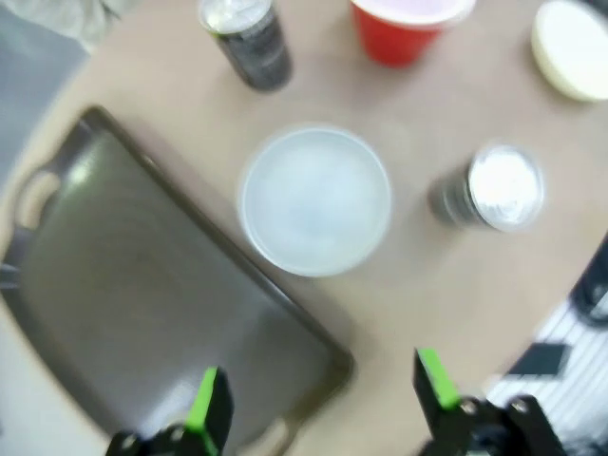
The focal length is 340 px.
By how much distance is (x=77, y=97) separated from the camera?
0.970ft

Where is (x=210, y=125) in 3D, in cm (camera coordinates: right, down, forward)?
(-7.8, -9.9, 29.5)

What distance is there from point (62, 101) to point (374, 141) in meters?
0.333

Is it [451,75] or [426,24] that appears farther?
[451,75]

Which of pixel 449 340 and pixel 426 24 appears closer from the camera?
pixel 426 24

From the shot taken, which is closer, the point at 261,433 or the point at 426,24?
the point at 426,24

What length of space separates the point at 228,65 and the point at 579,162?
404 mm

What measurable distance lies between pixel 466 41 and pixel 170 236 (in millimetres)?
364

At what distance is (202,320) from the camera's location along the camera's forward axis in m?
0.302

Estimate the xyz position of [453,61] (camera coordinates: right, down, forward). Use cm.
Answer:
(16.2, -18.0, 29.9)

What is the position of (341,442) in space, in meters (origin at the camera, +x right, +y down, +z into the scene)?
(0.046, 0.212, 0.308)

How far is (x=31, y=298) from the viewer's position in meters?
0.296

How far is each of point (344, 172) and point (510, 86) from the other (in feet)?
0.717

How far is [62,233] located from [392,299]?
333 mm

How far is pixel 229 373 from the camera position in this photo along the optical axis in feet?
1.000

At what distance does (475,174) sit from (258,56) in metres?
0.175

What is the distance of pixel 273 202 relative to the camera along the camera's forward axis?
29.7 cm

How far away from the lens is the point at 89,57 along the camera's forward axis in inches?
11.52

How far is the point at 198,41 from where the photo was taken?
0.295 m

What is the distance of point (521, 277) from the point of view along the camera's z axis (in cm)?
29.8

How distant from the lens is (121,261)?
0.299 metres
